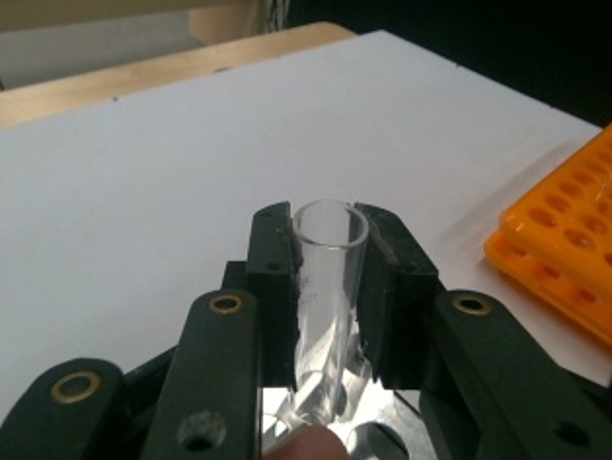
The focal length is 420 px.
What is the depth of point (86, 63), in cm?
180.2
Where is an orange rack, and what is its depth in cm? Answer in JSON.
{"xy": [605, 264], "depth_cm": 22.5}
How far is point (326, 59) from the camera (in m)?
0.504
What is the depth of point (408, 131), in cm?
39.9
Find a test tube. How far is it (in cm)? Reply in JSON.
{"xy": [328, 223], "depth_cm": 9.6}
